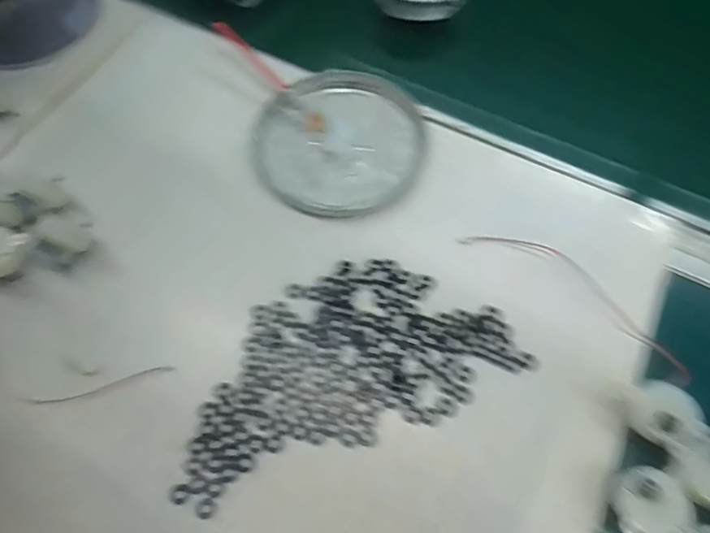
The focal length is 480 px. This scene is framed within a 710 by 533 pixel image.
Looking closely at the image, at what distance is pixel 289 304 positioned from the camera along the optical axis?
1.027 ft

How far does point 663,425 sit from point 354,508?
174 millimetres

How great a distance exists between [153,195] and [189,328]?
178 millimetres

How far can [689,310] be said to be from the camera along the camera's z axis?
0.315 meters

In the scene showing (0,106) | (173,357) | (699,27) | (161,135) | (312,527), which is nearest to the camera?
(312,527)

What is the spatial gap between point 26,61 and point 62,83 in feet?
0.106

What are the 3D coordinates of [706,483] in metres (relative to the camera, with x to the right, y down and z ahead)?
(0.182, 0.112, 0.247)

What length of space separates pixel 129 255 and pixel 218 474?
341mm

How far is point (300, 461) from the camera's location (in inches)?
10.73

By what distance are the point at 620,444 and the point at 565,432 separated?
0.031 metres

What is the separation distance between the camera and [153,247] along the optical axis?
0.540 m

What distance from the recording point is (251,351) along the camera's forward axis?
0.299 meters

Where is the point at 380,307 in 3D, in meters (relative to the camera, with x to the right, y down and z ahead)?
(0.017, 0.027, 0.313)

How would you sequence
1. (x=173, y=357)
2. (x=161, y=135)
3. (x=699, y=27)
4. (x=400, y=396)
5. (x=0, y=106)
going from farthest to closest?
(x=699, y=27) > (x=173, y=357) > (x=161, y=135) > (x=0, y=106) > (x=400, y=396)

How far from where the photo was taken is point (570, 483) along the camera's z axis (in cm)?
26.4

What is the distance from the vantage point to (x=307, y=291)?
12.48 inches

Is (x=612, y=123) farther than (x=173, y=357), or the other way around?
(x=612, y=123)

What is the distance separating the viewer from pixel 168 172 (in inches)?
19.70

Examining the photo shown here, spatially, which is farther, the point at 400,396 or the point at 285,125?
the point at 285,125

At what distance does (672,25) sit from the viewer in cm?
80.2

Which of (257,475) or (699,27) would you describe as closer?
(257,475)

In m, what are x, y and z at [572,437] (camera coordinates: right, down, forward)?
(0.125, 0.098, 0.275)

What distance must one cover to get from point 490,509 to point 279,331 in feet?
0.521
